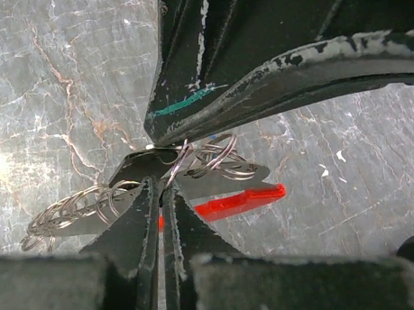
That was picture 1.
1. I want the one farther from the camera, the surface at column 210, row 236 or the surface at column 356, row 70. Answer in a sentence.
That would be the surface at column 210, row 236.
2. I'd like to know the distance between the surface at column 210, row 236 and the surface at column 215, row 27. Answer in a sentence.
It's about 5.5 cm.
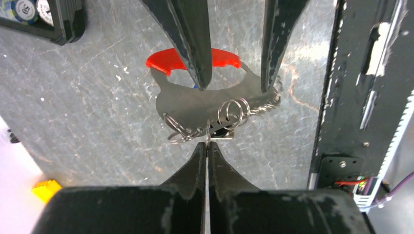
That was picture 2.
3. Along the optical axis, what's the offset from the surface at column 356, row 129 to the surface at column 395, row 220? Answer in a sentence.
I'd say 10.0 cm.
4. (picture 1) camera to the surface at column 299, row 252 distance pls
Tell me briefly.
32.3 cm from the camera.
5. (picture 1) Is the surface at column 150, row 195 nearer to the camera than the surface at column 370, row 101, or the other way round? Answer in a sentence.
The surface at column 150, row 195 is nearer.
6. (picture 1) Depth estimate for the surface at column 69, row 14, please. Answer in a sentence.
That's 32.4 cm.
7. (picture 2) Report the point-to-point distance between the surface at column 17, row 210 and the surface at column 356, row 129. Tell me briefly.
About 82.7 cm apart.
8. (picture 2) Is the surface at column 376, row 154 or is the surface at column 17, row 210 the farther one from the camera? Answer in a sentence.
I think the surface at column 17, row 210.
